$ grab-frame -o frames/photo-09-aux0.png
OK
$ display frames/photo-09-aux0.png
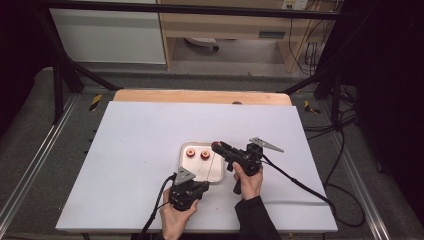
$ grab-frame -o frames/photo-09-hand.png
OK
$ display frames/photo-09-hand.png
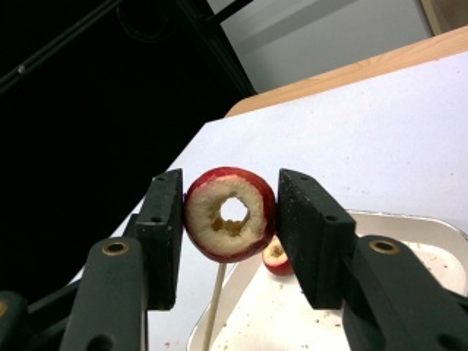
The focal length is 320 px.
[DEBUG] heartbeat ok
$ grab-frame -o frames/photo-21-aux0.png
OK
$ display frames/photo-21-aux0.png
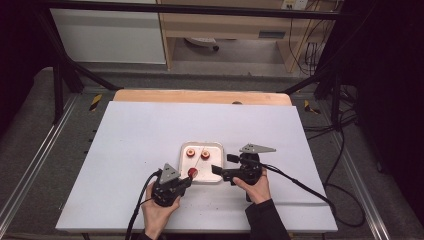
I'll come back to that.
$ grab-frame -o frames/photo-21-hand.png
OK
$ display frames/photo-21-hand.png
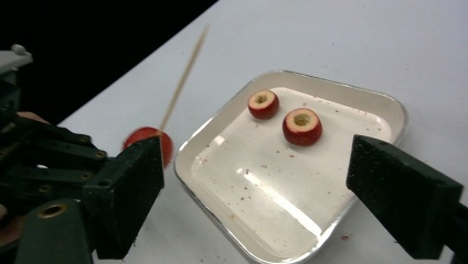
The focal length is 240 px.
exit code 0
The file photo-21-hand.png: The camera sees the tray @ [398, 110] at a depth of 167 millimetres.
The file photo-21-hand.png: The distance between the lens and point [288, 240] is 154 millimetres.
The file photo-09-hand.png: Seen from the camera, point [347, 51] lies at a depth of 1461 millimetres.
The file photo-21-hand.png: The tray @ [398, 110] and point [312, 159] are 68 millimetres apart.
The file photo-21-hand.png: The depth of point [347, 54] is 253 millimetres.
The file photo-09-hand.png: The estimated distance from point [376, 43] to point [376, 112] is 1248 millimetres.
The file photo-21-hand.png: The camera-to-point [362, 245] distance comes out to 139 millimetres.
